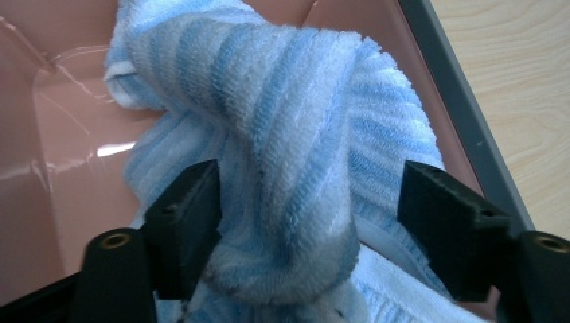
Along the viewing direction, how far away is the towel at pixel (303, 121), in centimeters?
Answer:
7.5 cm
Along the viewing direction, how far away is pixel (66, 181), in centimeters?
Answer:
15.0 cm
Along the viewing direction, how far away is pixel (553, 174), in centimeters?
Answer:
25.3 cm
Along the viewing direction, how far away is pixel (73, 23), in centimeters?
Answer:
14.6 cm
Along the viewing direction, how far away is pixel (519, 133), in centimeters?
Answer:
25.5 cm
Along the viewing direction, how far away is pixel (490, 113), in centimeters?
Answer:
25.1 cm
